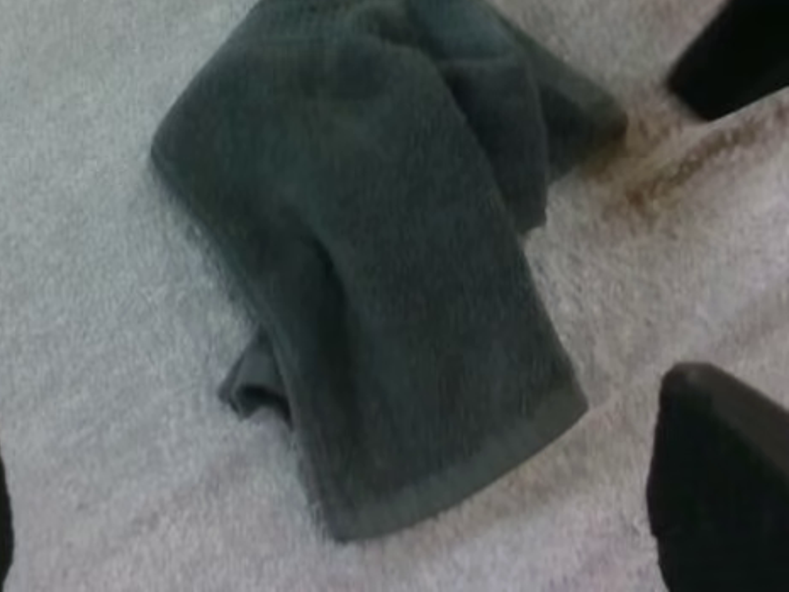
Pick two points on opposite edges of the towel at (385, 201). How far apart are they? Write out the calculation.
Physical size ≈ 21.4 cm
Opposite edges: (246, 16), (559, 434)
Size in pixels = √((559 − 246)² + (434 − 16)²) = 522 px
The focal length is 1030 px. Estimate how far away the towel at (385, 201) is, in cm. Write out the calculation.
Depth = focal length × physical size ÷ size in pixels = 1030 × 21.4 ÷ 522 = 42.2 cm
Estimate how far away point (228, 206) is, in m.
0.408
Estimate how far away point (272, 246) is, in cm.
39.3
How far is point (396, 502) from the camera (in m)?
0.359
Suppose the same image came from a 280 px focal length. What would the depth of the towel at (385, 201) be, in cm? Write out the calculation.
Depth = focal length × physical size ÷ size in pixels = 280 × 21.4 ÷ 522 = 11.5 cm
